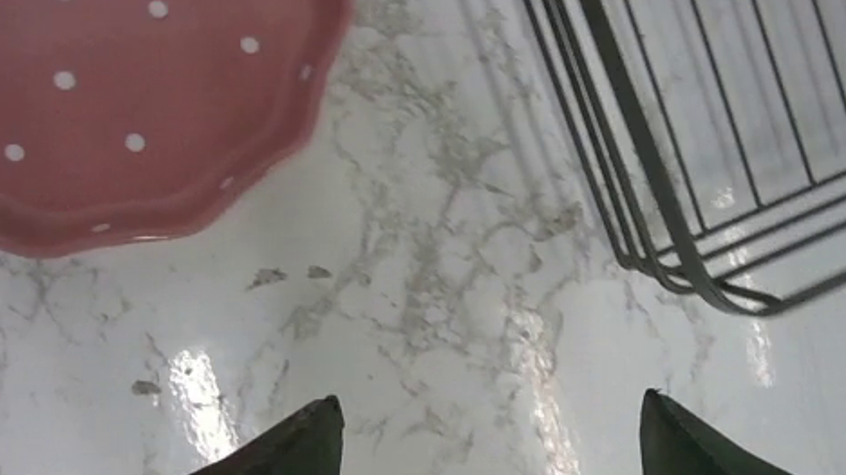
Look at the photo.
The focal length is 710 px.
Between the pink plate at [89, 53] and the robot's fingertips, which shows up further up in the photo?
the pink plate at [89, 53]

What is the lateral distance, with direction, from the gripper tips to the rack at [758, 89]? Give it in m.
right 0.127 metres

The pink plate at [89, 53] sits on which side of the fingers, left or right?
left

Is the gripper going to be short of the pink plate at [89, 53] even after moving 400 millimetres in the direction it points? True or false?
false

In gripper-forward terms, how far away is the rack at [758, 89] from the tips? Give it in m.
~0.219 metres

